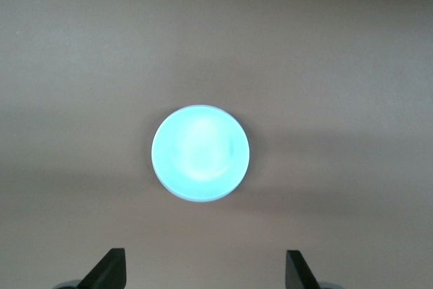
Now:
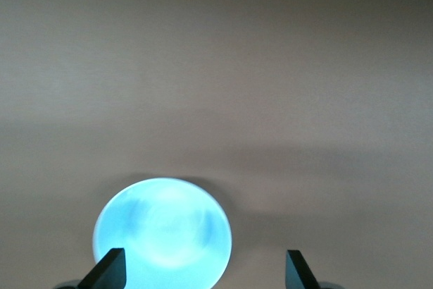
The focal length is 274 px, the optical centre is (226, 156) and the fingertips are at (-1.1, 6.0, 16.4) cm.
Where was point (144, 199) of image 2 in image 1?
[184, 126]
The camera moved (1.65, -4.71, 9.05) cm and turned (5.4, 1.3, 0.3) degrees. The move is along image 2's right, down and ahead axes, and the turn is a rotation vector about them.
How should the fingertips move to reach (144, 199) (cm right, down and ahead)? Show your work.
Same point in image 1: (184, 126)
Lens distortion: small
With the camera's turn undone = (184, 126) rotated by (-5.4, -1.3, -0.3) degrees = (178, 152)
Disparity in y = 152 - 199 = -47 px
Pixels from centre = 152 - 156 = -4 px
Depth = (focal length · move down - pixels from centre · move ahead) / disparity = (274 · (-4.71) - (-4) · 9.05) / (-47) = (-1290.54 - (-36.2)) / (-47) = -1254.34 / (-47) = 26.7 cm
Right of the camera = (x - centre x) · depth / focal length = (144 - 226) · 26.7 / 274 = -8.0 cm
Down from the camera = (y - centre y) · depth / focal length = (199 - 156) · 26.7 / 274 = 4.2 cm
From the fingertips = (right, down, depth) - fingertips = (-8.0, 4.2, 26.7) - (-1.1, 6.0, 16.4) = (-6.9, -1.8, 10.3) cm
Between the fingers? no
